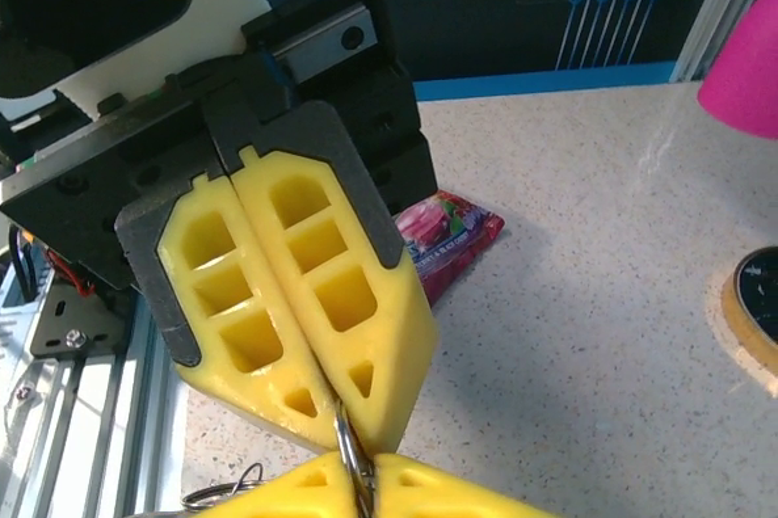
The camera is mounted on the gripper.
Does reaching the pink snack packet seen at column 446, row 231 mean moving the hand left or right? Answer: Right
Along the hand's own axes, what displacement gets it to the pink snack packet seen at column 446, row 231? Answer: 7.1 centimeters to the right, 7.7 centimeters down, 34.7 centimeters forward
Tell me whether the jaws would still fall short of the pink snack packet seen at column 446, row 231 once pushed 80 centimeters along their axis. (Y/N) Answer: N
